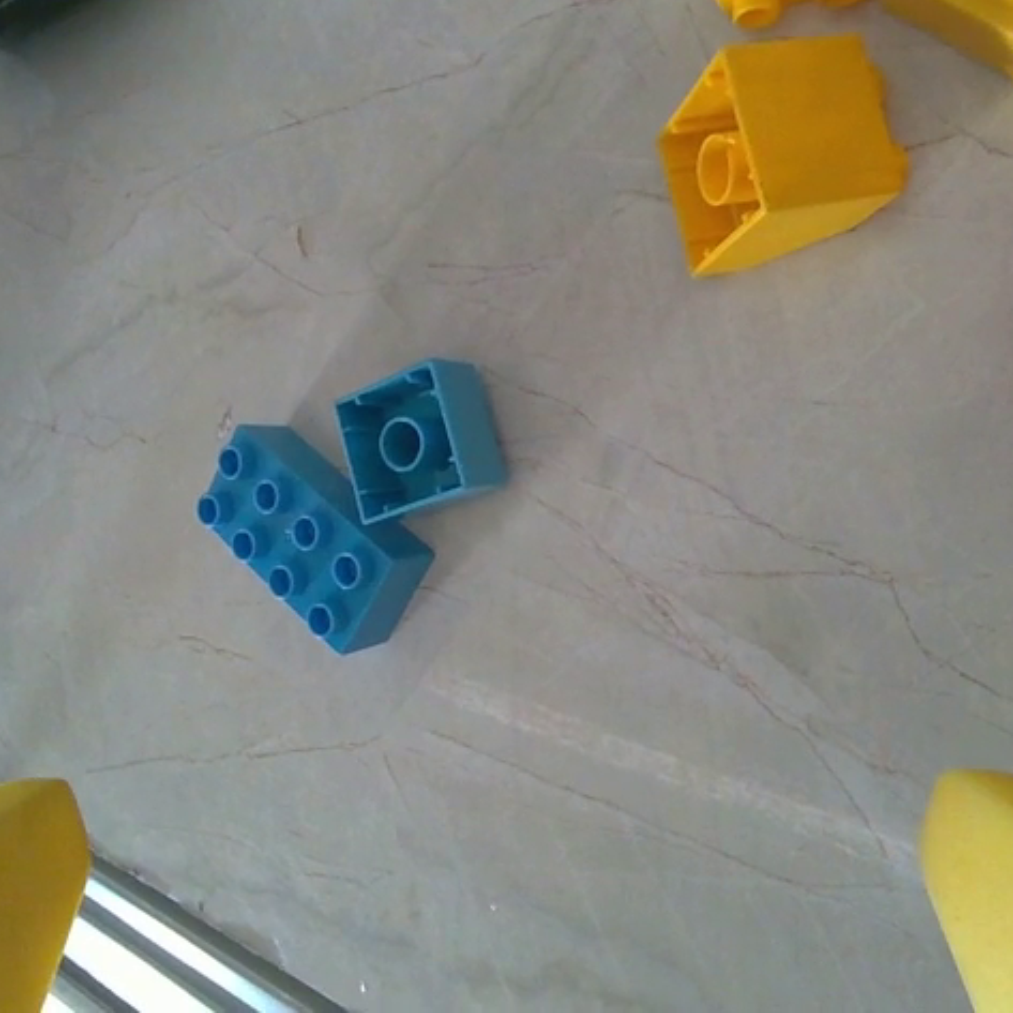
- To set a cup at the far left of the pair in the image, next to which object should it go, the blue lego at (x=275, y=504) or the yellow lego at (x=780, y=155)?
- the blue lego
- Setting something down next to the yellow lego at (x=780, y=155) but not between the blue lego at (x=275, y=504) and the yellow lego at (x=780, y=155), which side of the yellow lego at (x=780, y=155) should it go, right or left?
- right
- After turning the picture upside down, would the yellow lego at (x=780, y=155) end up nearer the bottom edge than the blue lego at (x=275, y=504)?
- yes
